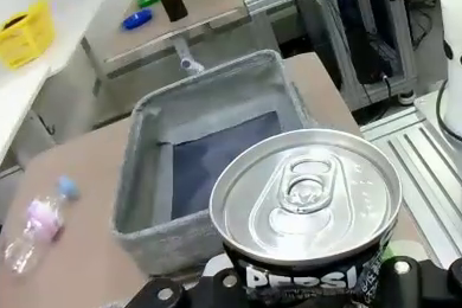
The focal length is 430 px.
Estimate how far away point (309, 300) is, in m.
0.107
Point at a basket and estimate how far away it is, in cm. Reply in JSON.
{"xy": [24, 38], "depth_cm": 159.3}
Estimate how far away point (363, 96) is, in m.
1.918
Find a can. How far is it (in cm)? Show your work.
Pixel: (306, 206)
Edge pixels: (211, 218), (397, 214)
Size in pixels = sqrt((397 - 211)^2 + (218 - 214)^2) = 186 px
Actual size: about 4.9 cm
Distance = focal length * actual size / size in pixels = 430 * 4.9 / 186 = 11.3 cm
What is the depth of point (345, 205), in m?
0.112
